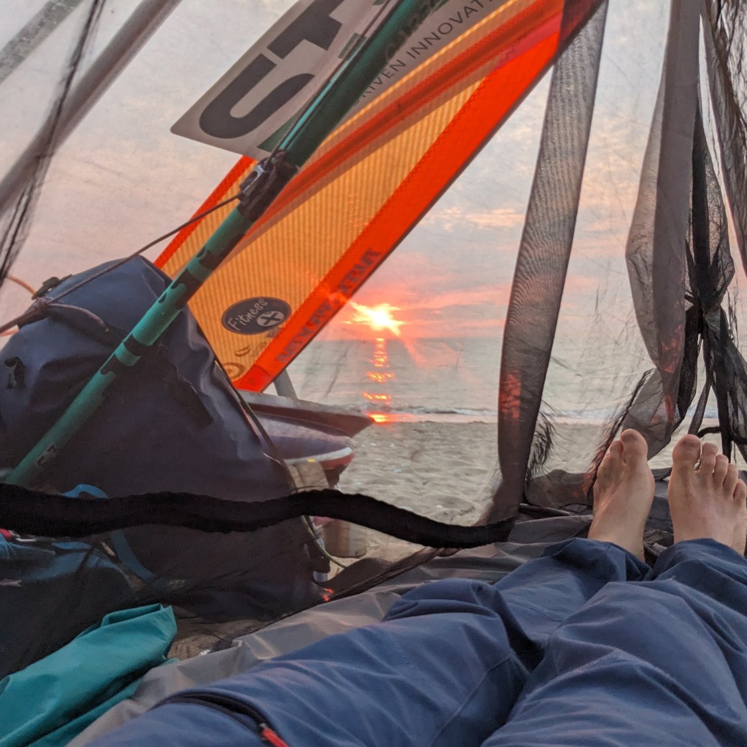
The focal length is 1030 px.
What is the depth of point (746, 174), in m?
3.84
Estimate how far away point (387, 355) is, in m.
3.48
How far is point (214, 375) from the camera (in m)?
3.32
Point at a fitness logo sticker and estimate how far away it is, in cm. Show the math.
Pixel: (256, 315)
Opposite edges: (222, 321), (290, 308)
Size in the image = sqrt((290 - 222)^2 + (321 - 308)^2) = 69 px
True size ≈ 23.0 cm
Distance from the camera = focal length * true size / size in the image = 1030 * 23.0 / 69 = 343.3 cm
